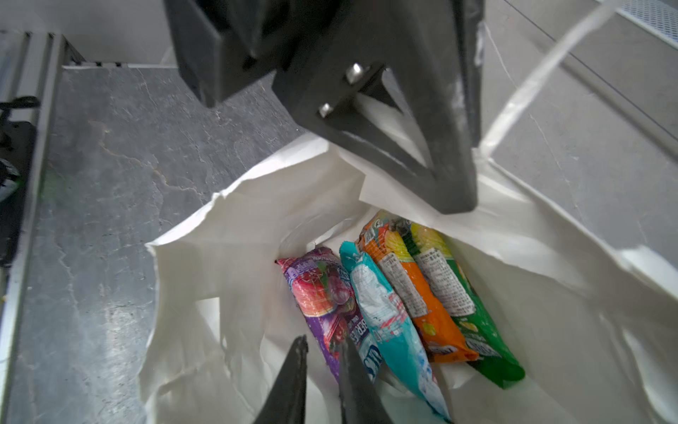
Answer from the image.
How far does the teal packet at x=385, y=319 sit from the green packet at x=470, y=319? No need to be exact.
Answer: 7 cm
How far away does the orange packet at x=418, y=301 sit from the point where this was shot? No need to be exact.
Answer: 22 cm
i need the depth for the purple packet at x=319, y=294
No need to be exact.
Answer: 24 cm
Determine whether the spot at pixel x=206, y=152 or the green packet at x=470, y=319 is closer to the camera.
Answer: the green packet at x=470, y=319
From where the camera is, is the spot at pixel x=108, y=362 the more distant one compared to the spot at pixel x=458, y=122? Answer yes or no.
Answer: yes
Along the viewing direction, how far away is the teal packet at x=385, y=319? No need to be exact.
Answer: 23 cm
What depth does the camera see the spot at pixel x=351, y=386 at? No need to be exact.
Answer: 6 cm
